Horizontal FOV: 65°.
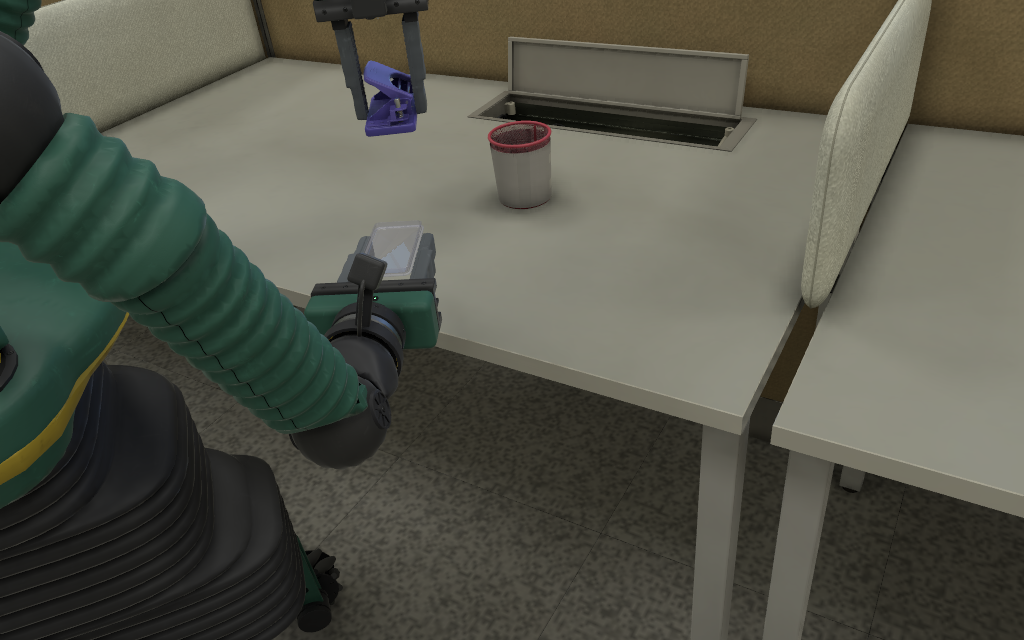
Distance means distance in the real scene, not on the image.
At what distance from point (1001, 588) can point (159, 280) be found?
153.1 centimetres

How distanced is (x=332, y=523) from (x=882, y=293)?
3.951 ft

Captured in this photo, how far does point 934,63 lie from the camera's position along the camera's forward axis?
1.205 meters

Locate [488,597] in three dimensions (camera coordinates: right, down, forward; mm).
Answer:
(-44, 517, 1509)

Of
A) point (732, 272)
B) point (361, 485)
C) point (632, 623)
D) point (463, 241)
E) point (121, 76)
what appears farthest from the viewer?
point (361, 485)

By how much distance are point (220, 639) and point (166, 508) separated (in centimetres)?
23.5

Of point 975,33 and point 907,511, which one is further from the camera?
point 907,511

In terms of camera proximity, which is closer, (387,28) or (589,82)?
(589,82)

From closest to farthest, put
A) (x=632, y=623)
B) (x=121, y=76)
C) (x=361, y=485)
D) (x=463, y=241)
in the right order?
(x=463, y=241) → (x=632, y=623) → (x=121, y=76) → (x=361, y=485)

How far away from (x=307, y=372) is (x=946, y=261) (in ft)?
2.525

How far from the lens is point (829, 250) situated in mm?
842

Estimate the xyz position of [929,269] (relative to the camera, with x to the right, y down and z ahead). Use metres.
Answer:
(0.481, -0.058, 0.932)

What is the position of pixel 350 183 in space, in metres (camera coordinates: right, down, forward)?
(-0.254, -0.214, 1.272)

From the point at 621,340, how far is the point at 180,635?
65.6cm

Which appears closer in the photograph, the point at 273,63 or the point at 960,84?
the point at 960,84

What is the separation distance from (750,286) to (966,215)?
1.058 feet

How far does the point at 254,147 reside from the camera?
1433 millimetres

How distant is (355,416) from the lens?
0.578 metres

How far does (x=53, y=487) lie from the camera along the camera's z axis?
81.5 centimetres

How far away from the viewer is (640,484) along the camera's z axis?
170.1cm

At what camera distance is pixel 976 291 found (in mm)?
889

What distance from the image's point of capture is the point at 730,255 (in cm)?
99.6

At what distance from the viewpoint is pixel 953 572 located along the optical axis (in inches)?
57.49
